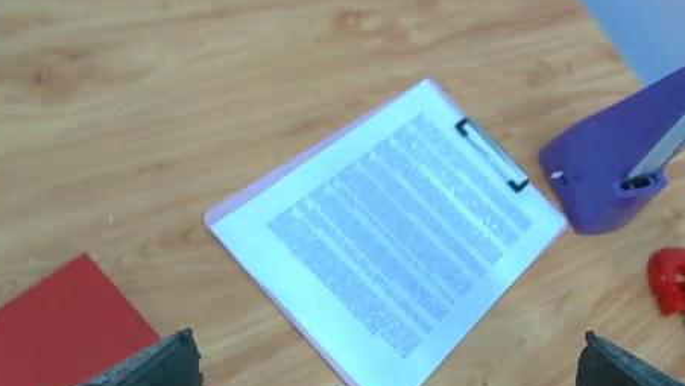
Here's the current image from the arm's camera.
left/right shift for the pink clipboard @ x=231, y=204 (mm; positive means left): 134
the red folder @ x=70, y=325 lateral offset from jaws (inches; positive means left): 8.6
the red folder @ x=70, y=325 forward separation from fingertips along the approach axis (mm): 167
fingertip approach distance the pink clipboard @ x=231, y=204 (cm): 30.5
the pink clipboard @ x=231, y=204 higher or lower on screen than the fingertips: higher
